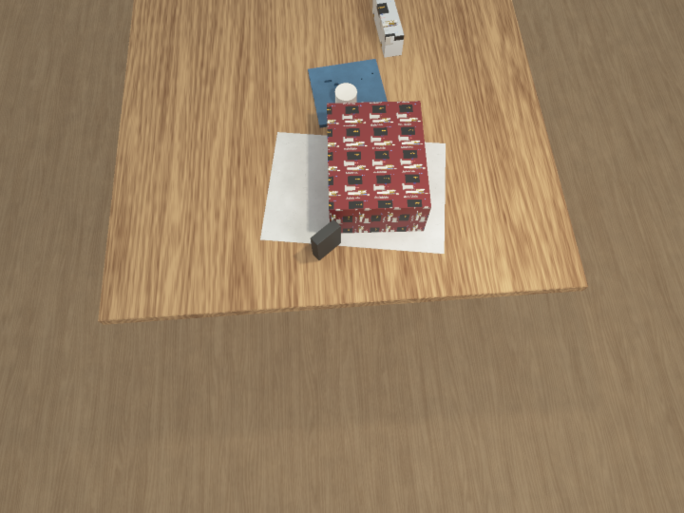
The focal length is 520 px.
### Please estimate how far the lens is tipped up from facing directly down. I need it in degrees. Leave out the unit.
22

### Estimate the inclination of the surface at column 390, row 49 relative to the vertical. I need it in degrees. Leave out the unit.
0

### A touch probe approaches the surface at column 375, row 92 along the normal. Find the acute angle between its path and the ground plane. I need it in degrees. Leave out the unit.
90

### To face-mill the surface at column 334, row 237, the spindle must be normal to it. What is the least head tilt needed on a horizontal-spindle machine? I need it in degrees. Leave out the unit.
1

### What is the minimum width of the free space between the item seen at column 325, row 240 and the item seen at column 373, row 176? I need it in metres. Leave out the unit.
0.006

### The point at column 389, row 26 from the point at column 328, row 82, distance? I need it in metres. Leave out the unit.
0.188

